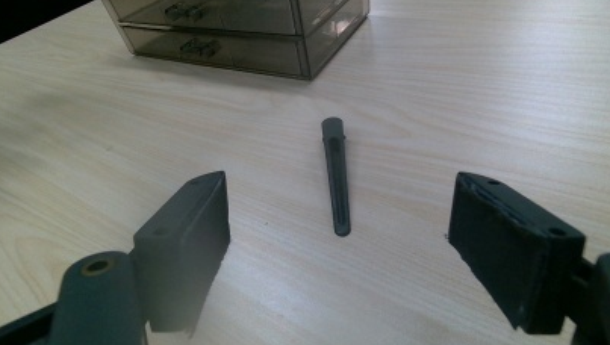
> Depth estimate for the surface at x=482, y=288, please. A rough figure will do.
14 cm.
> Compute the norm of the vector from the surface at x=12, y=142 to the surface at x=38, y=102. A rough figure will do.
7 cm.
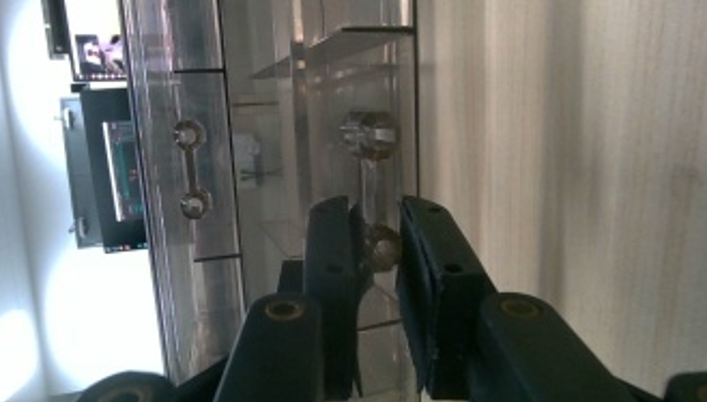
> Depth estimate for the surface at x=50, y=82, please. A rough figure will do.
328 cm.
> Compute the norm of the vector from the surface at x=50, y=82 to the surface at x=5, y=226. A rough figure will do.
110 cm.
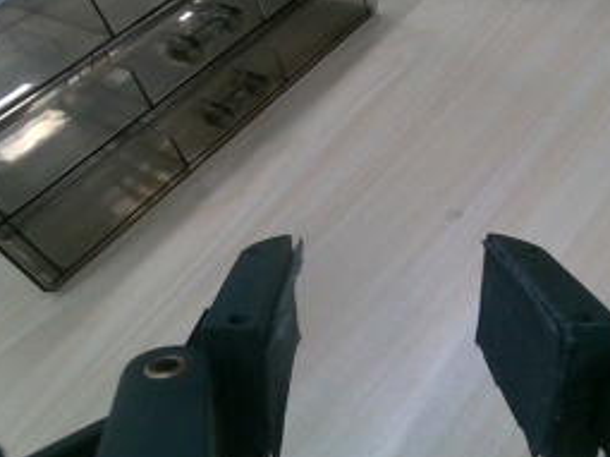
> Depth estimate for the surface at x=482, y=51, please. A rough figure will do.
26 cm.
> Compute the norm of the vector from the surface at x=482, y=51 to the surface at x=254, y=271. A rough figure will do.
22 cm.
